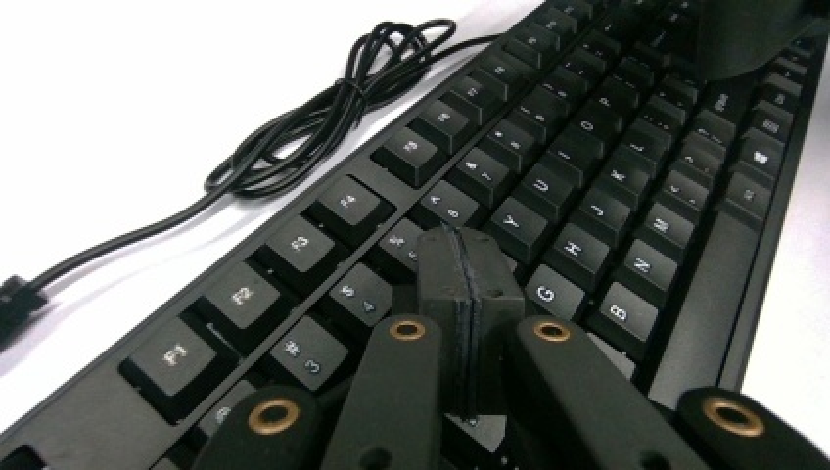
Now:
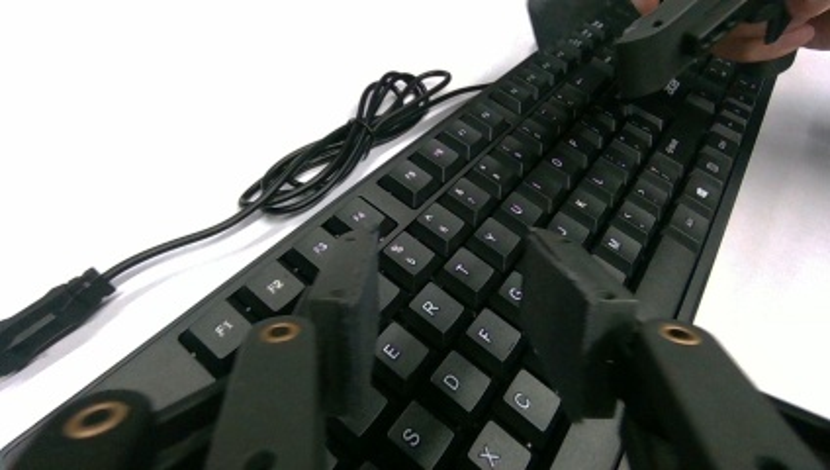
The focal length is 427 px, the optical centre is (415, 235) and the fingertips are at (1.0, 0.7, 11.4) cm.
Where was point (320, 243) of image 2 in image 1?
[299, 237]
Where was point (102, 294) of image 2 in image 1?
[29, 309]
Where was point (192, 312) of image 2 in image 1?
[138, 332]
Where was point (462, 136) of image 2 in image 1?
[473, 96]
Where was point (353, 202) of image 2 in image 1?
[340, 183]
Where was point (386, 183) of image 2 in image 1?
[381, 157]
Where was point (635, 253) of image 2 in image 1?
[686, 236]
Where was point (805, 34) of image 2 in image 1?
out of view
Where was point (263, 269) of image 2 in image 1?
[227, 273]
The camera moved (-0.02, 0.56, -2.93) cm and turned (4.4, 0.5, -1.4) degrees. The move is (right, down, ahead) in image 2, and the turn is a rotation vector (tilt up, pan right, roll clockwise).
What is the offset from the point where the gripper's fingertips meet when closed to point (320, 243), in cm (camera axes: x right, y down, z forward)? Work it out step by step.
Same point in image 1: (299, 237)
Lens distortion: small
Without the rotation = (299, 237) rotated by (-4.4, -0.5, 1.4) degrees = (294, 267)
Parallax in x = 294 − 320 = -26 px
Pixels from centre = 294 − 415 = -121 px
Depth = (focal length × move right − pixels from centre × move ahead) / parallax = (427 × (-0.02) − (-121) × (-2.93)) / (-26) = (-8.54 − 354.53) / (-26) = -363.07 / (-26) = 14.0 cm
Right of the camera = (x − centre x) × depth / focal length = (320 − 415) × 14.0 / 427 = -3.1 cm
Down from the camera = (y − centre y) × depth / focal length = (243 − 235) × 14.0 / 427 = 0.3 cm
Offset = (right, down, depth) − fingertips = (-3.1, 0.3, 14.0) − (1.0, 0.7, 11.4) = (-4.1, -0.4, 2.6) cm
Between the fingers? no
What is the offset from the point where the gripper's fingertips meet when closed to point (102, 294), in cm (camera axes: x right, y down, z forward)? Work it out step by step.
Same point in image 1: (29, 309)
Lens distortion: small
Without the rotation = (29, 309) rotated by (-4.4, -0.5, 1.4) degrees = (14, 334)
Parallax in x = 14 − 102 = -88 px
Pixels from centre = 14 − 415 = -401 px
Depth = (focal length × move right − pixels from centre × move ahead) / parallax = (427 × (-0.02) − (-401) × (-2.93)) / (-88) = (-8.54 − 1174.93) / (-88) = -1183.47 / (-88) = 13.4 cm
Right of the camera = (x − centre x) × depth / focal length = (102 − 415) × 13.4 / 427 = -9.8 cm
Down from the camera = (y − centre y) × depth / focal length = (294 − 235) × 13.4 / 427 = 1.9 cm
Offset = (right, down, depth) − fingertips = (-9.8, 1.9, 13.4) − (1.0, 0.7, 11.4) = (-10.8, 1.2, 2.0) cm
Between the fingers? no
